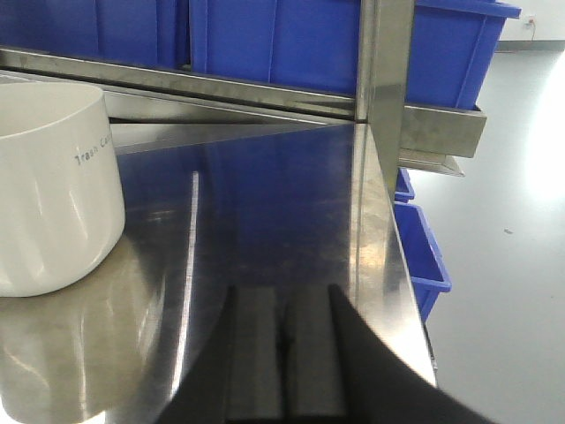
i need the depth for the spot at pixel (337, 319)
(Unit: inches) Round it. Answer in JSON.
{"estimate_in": 4}
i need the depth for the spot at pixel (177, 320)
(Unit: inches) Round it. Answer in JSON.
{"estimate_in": 11}
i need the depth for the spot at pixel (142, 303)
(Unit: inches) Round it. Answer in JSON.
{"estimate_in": 12}
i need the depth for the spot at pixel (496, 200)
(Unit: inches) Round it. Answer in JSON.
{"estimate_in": 84}
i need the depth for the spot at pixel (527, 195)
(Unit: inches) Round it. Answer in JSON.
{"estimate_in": 83}
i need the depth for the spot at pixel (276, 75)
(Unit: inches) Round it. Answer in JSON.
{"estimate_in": 25}
